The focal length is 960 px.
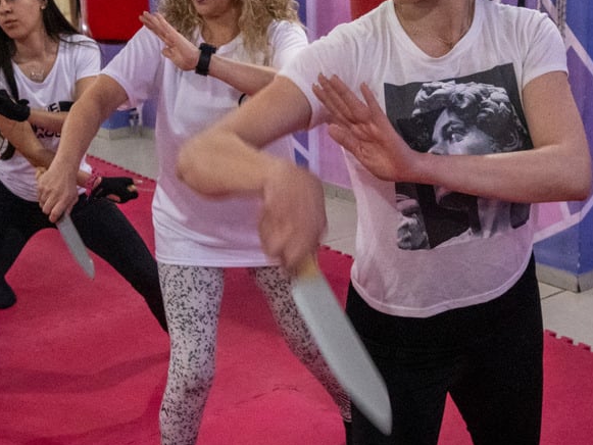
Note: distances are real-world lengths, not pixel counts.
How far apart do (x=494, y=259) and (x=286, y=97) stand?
0.44 metres

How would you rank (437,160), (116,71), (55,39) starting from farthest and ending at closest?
(55,39), (116,71), (437,160)

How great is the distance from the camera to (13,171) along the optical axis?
9.19ft

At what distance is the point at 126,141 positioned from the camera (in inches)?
282

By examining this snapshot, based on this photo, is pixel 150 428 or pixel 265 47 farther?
pixel 150 428

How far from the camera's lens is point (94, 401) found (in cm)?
321

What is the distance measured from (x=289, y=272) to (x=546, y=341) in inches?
96.5

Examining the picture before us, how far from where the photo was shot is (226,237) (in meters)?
2.24

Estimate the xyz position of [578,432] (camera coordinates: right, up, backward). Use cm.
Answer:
(83, -61, -288)

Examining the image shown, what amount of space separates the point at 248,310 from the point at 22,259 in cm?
133

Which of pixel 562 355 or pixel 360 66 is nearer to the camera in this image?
pixel 360 66

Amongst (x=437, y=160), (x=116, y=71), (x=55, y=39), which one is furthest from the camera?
(x=55, y=39)

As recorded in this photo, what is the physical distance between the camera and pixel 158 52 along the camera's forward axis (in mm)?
2281

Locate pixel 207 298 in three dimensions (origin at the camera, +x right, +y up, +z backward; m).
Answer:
(-0.21, -0.18, -2.29)

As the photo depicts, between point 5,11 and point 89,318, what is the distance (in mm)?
1491

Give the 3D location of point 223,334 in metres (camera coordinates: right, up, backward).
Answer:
(-0.28, -0.42, -3.66)

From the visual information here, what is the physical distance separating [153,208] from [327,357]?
1230 millimetres

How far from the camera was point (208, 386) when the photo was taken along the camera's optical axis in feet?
7.62

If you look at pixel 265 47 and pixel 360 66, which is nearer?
pixel 360 66

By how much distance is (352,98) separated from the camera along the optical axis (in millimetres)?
1275

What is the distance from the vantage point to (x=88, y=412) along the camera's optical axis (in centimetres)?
313

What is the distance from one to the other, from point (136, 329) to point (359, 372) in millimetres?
2588

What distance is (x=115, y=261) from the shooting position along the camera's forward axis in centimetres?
286
